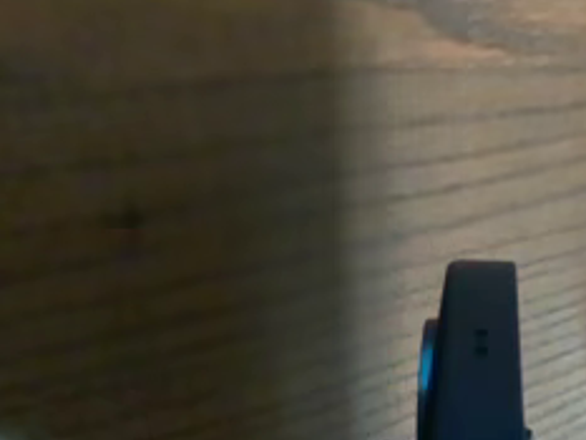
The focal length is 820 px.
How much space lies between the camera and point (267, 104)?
11.0 cm

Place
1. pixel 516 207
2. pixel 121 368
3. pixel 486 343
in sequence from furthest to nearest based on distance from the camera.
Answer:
pixel 516 207
pixel 121 368
pixel 486 343

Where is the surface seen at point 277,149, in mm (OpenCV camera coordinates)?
(-1, -9, 112)

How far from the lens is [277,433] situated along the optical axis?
0.123 metres

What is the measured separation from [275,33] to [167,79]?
15 mm

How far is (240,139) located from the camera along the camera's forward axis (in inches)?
4.30

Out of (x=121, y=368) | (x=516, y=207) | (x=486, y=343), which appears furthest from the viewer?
(x=516, y=207)

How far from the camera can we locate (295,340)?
12.1 centimetres

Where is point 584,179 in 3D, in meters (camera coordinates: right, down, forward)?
(0.053, -0.007, 0.142)

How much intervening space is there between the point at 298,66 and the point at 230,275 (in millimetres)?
29

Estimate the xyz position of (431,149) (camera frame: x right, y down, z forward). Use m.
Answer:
(0.021, -0.011, 0.124)

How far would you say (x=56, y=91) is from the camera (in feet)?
0.321

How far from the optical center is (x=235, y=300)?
115mm

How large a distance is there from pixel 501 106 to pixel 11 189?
7.2 centimetres

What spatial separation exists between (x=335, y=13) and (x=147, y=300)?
4.5cm

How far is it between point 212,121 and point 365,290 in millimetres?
36

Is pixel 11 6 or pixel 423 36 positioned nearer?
pixel 11 6

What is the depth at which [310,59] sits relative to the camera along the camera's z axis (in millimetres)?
111

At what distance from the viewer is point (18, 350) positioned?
0.103 metres

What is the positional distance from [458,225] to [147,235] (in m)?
0.050

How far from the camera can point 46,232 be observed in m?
0.101

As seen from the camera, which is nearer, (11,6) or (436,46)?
(11,6)

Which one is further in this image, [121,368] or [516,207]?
[516,207]
